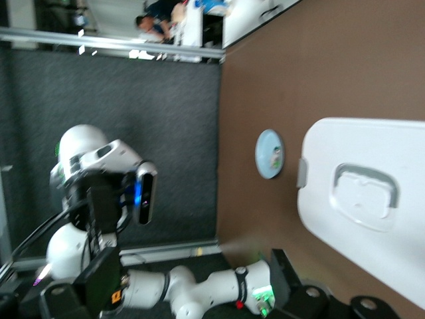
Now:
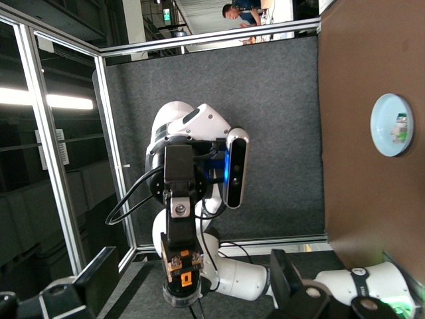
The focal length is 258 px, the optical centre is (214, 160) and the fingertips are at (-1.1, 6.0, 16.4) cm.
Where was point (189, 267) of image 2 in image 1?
[119, 287]
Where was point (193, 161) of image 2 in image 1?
[112, 199]
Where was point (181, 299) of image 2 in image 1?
[110, 312]
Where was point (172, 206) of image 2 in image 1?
[101, 241]
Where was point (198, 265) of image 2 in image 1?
[125, 285]
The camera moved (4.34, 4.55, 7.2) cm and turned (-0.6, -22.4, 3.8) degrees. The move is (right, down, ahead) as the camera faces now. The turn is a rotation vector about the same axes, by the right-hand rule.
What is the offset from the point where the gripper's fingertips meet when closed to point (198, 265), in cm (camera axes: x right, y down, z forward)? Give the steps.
Match in image 1: (125, 285)
Lens distortion: small
Corrected for the turn = (125, 285) rotated by (0.6, 22.4, -3.8) degrees = (237, 278)
Parallax in x = 237 - 198 = 39 px
Pixels from centre = 237 - 214 = 23 px
Depth = (focal length * move right - pixels from centre * move ahead) / parallax = (258 * 4.34 - 23 * 7.2) / 39 = (1119.72 - 165.6) / 39 = 954.12 / 39 = 24.5 cm
Right of the camera = (x - centre x) * depth / focal length = (198 - 214) * 24.5 / 258 = -1.5 cm
Down from the camera = (y - centre y) * depth / focal length = (265 - 160) * 24.5 / 258 = 10.0 cm
From the fingertips = (right, down, depth) - fingertips = (-1.5, 10.0, 24.5) - (-1.1, 6.0, 16.4) = (-0.4, 4.0, 8.1) cm
Would closing now pinch that exact spot? no
